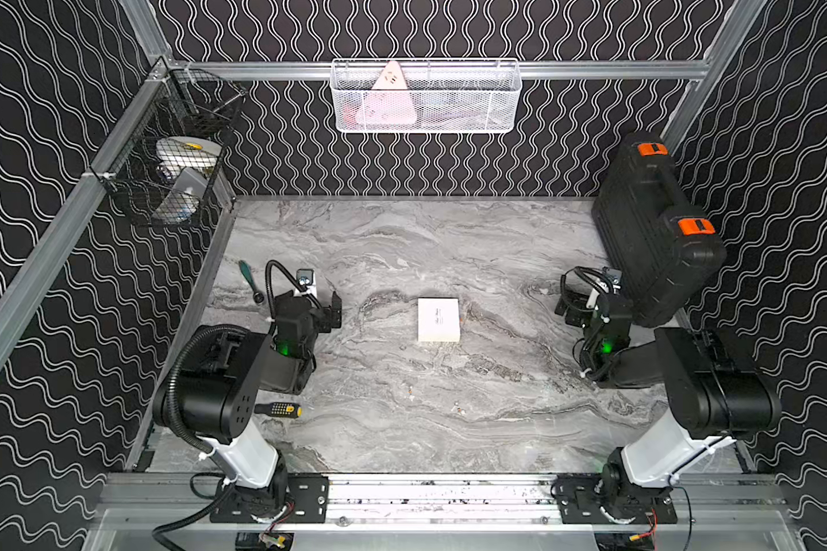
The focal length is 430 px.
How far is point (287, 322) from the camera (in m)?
0.732
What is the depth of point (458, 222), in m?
1.177
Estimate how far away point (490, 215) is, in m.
1.196
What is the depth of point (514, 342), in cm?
96.1
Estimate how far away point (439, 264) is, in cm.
109.4
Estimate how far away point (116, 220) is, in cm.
79.6
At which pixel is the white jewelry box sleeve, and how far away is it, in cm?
(439, 319), 94.8 cm
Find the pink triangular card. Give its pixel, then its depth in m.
(393, 101), 0.878 m
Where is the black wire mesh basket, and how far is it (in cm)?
(168, 166), 83.9 cm
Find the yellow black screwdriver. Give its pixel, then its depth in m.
(258, 408), 0.837 m
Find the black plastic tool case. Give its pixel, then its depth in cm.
(643, 220), 91.6 cm
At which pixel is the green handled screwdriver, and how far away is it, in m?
(258, 297), 1.007 m
